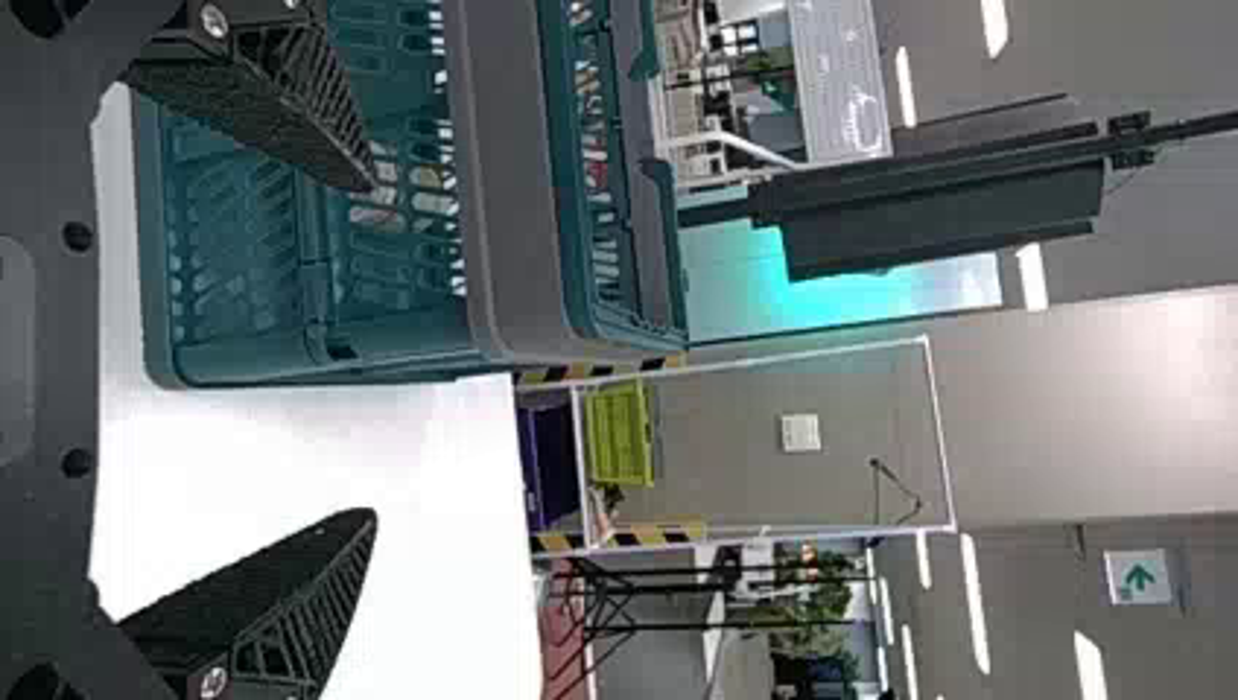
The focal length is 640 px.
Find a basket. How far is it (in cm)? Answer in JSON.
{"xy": [319, 284], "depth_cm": 30.8}
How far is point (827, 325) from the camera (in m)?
2.251
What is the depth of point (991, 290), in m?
2.131
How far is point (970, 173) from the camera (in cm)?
142.3
